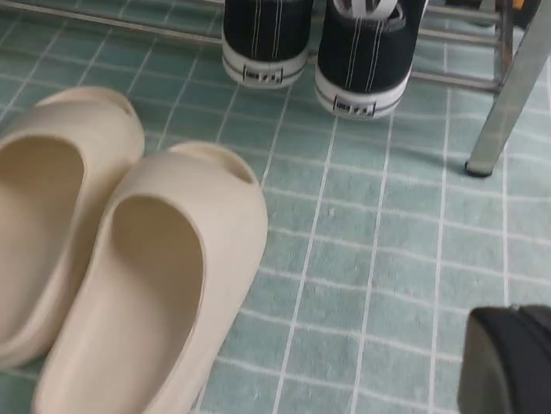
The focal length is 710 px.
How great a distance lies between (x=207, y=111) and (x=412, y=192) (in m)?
0.196

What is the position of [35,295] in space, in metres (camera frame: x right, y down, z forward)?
(-0.168, 0.062, 0.487)

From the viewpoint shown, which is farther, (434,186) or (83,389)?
(434,186)

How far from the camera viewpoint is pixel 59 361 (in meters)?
0.438

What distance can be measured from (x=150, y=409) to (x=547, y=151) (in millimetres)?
410

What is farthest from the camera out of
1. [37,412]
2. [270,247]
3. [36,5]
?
[36,5]

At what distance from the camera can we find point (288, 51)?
0.596m

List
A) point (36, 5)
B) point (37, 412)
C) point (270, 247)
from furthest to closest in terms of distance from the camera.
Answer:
point (36, 5)
point (270, 247)
point (37, 412)

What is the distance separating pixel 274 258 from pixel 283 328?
0.060 m

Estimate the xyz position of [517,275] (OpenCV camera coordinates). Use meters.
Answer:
(0.177, 0.050, 0.543)

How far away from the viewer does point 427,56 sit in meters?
0.705

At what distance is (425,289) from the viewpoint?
1.740ft

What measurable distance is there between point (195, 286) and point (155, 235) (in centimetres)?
4.6

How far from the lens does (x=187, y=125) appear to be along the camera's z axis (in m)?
0.629

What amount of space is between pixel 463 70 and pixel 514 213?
17.5cm

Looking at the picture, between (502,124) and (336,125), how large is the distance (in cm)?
13.9

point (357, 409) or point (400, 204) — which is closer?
point (357, 409)

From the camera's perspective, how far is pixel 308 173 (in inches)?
23.56

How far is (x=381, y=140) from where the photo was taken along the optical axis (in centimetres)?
62.8

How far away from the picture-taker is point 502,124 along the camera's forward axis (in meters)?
0.576

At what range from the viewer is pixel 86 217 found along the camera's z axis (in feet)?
1.583

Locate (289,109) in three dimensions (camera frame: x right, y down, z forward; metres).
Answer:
(0.013, -0.089, 0.648)
